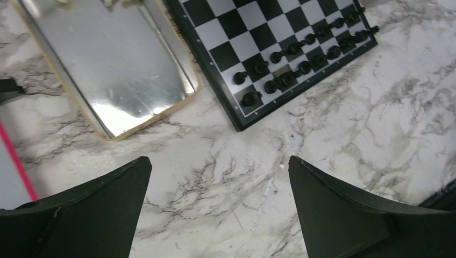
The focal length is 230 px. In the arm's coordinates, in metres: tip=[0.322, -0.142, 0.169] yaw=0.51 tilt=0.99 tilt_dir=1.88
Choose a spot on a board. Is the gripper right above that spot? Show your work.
Board: at (240, 33)
Where the gripper would land: (186, 156)
Error right in the image: about 0.063 m
Error up in the image: about 0.160 m
Image right, in the arm's axes = (cos(yaw), sin(yaw)) = (cos(0.51), sin(0.51)) = (0.873, 0.488)
Image up, in the arm's axes = (-sin(yaw), cos(yaw)) = (-0.488, 0.873)
Move = error right * image right + error up * image up = 0.063 * (0.873, 0.488) + 0.160 * (-0.488, 0.873) = (-0.023, 0.170) m
Goal = tip + move = (0.322, -0.142) + (-0.023, 0.170) = (0.299, 0.028) m
Length of the move = sqrt((-0.023)^2 + 0.170^2) = 0.172 m
Lined up (within 0.02 m)? 0.172 >= 0.02, so no
